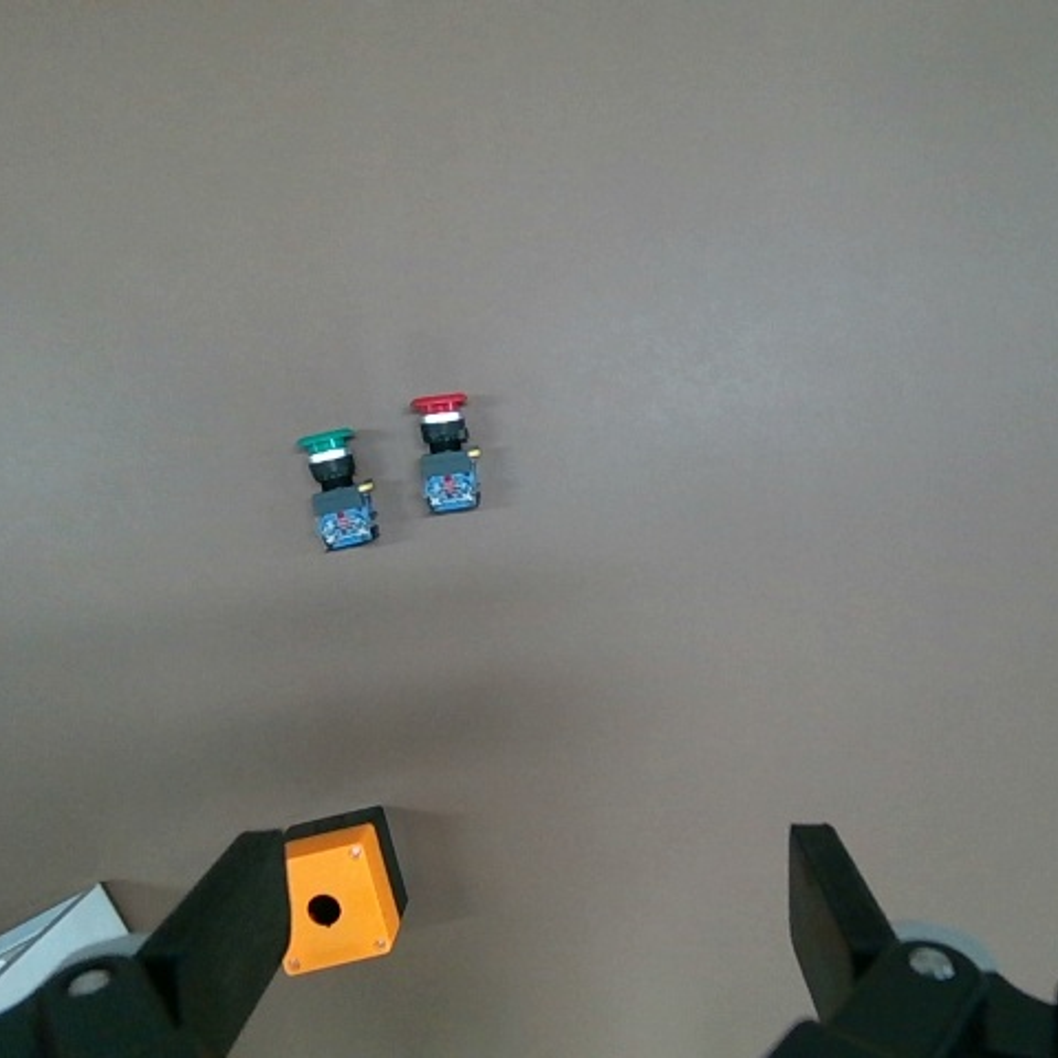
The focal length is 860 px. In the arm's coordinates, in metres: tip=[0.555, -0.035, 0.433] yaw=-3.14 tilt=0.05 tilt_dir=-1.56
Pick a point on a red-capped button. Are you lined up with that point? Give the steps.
Red-capped button: pixel (448, 452)
Going straight down, the gripper lands at: (575, 573)
Error right in the image ≈ -0.084 m
Error up in the image ≈ 0.085 m
Image right, in the arm's axes = (cos(yaw), sin(yaw)) = (cos(-3.14), sin(-3.14)) = (-1.000, -0.002)
Image up, in the arm's axes = (-sin(yaw), cos(yaw)) = (0.002, -1.000)
Move = error right × image right + error up × image up = -0.084 × (-1.000, -0.002) + 0.085 × (0.002, -1.000) = (0.084, -0.085) m
Target = tip + move = (0.555, -0.035) + (0.084, -0.085) = (0.639, -0.120) m
Length of the move = √(0.084² + (-0.085)²) = 0.120 m
Lined up (within 0.02 m)? 0.120 ≥ 0.02, so no
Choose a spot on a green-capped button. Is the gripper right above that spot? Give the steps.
Green-capped button: pixel (336, 490)
Going straight down, the gripper lands at: (575, 573)
Error right in the image ≈ -0.159 m
Error up in the image ≈ 0.061 m
Image right, in the arm's axes = (cos(yaw), sin(yaw)) = (cos(-3.14), sin(-3.14)) = (-1.000, -0.002)
Image up, in the arm's axes = (-sin(yaw), cos(yaw)) = (0.002, -1.000)
Move = error right × image right + error up × image up = -0.159 × (-1.000, -0.002) + 0.061 × (0.002, -1.000) = (0.159, -0.061) m
Target = tip + move = (0.555, -0.035) + (0.159, -0.061) = (0.714, -0.096) m
Length of the move = √(0.159² + (-0.061)²) = 0.170 m
Lined up (within 0.02 m)? 0.170 ≥ 0.02, so no
